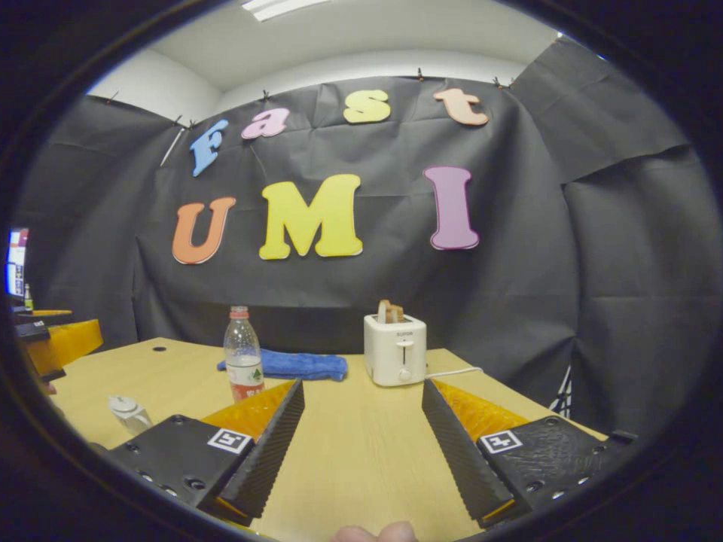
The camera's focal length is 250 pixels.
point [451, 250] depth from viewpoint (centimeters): 63.5
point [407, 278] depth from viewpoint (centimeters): 66.0
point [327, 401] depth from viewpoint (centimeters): 40.4
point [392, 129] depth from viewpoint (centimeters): 75.8
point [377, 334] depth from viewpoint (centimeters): 46.8
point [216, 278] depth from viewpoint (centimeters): 73.9
